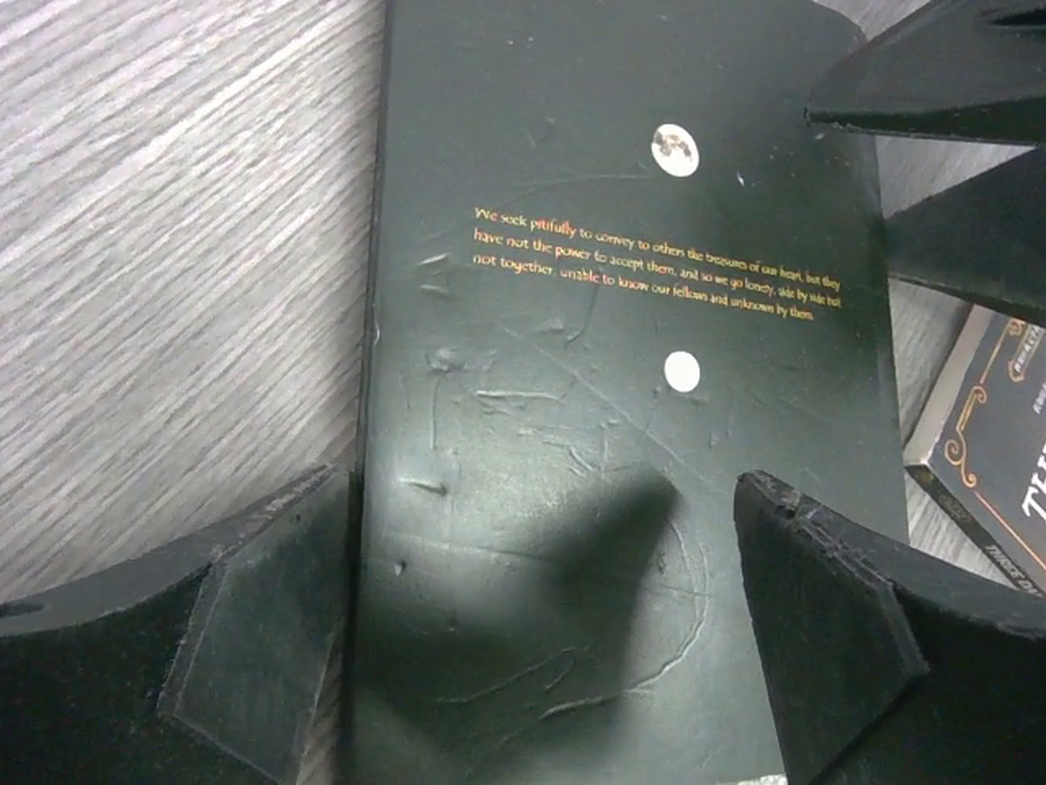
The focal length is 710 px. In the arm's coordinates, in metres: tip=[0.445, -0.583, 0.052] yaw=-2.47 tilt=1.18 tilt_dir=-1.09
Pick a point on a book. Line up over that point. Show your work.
Book: at (630, 342)
Where the gripper would land: (540, 482)
Error right in the picture ≈ 0.021 m
Error up in the picture ≈ 0.033 m
Picture right, in the arm's axes = (cos(yaw), sin(yaw)) = (cos(-2.47), sin(-2.47)) = (-0.783, -0.622)
Picture up, in the arm's axes = (-sin(yaw), cos(yaw)) = (0.622, -0.783)
Move = error right * picture right + error up * picture up = 0.021 * (-0.783, -0.622) + 0.033 * (0.622, -0.783) = (0.004, -0.039) m
Goal = tip + move = (0.445, -0.583) + (0.004, -0.039) = (0.449, -0.622) m
Length of the move = sqrt(0.004^2 + (-0.039)^2) = 0.039 m
Lined up already (within 0.02 m)? 0.039 >= 0.02, so no
